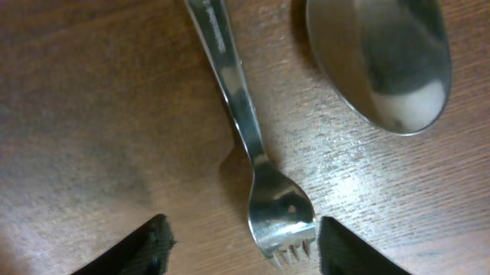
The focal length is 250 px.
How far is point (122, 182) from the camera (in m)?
0.099
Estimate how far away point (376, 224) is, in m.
0.130
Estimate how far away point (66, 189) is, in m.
0.096
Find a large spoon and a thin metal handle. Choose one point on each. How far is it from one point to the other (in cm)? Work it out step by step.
Large spoon: at (378, 38), depth ≈ 7.4 cm
Thin metal handle: at (208, 11), depth ≈ 7.9 cm
Gap across the image ≈ 5.2 cm
Depth gap = 7.9 - 7.4 = 0.5 cm
Straight-line distance = √(gap across the image² + depth gap²) = √(5.2² + 0.5²) = 5.2 cm
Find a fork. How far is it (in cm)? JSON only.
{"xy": [281, 212], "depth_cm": 9.9}
